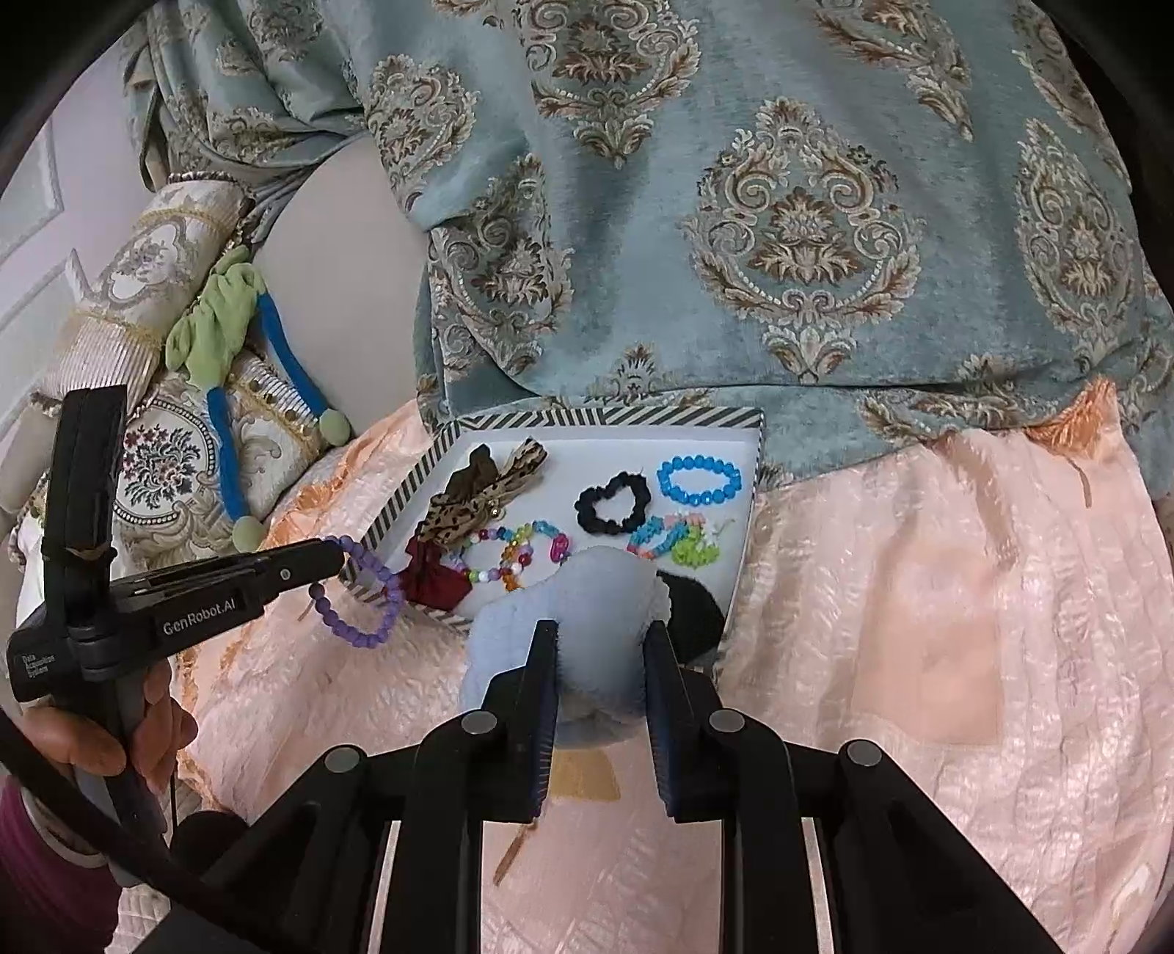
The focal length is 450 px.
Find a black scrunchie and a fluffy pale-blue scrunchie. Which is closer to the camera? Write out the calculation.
Black scrunchie: at (593, 494), depth ≈ 36.8 cm
Fluffy pale-blue scrunchie: at (605, 597), depth ≈ 11.8 cm
Compare the depths: 11.8 < 36.8
Answer: fluffy pale-blue scrunchie
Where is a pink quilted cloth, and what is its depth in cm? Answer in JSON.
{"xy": [968, 601], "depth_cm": 20.4}
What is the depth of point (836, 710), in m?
0.198
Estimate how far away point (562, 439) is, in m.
0.447
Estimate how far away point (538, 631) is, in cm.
11.5
